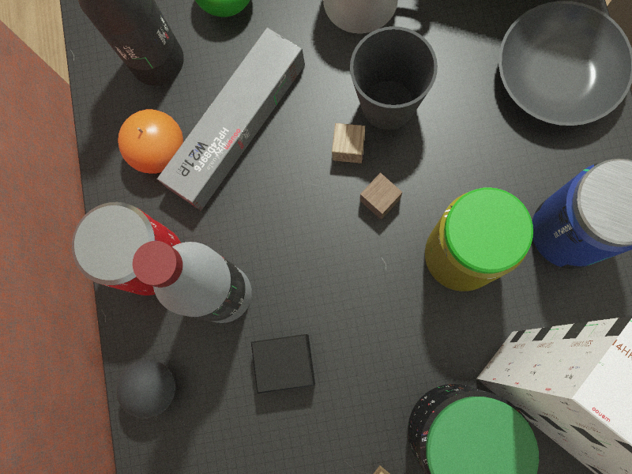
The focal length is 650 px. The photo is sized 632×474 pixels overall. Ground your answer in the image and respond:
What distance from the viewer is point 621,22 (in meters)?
1.219

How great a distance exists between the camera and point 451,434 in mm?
491

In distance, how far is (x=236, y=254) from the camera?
671 mm

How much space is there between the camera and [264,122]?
0.693 m

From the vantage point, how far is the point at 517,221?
52.0cm

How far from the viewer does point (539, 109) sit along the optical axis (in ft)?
2.194

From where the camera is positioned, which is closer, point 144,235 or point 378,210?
point 144,235

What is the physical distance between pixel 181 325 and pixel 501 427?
329 mm

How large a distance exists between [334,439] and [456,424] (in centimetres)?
17.6

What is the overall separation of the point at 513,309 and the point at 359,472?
219 millimetres

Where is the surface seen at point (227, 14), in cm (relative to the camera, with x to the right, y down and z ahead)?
(-9.4, -23.5, 68.9)

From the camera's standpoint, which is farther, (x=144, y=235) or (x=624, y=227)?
(x=144, y=235)

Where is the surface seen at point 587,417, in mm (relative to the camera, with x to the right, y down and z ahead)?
(155, 103, 373)

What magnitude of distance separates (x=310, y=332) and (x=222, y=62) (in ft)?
1.007

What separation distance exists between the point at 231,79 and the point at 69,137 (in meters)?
0.584

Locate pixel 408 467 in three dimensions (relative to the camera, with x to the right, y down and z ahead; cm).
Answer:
(8.8, 22.1, 62.6)

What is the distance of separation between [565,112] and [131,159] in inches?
17.37

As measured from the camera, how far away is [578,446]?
522mm

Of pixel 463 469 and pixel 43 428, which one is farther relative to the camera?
pixel 43 428

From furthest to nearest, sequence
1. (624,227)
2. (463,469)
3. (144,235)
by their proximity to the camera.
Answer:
(144,235), (624,227), (463,469)

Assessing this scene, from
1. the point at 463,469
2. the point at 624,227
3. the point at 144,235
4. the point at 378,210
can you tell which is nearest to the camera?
the point at 463,469

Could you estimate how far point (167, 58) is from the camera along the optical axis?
669mm

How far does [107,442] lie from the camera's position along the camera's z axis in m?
1.047
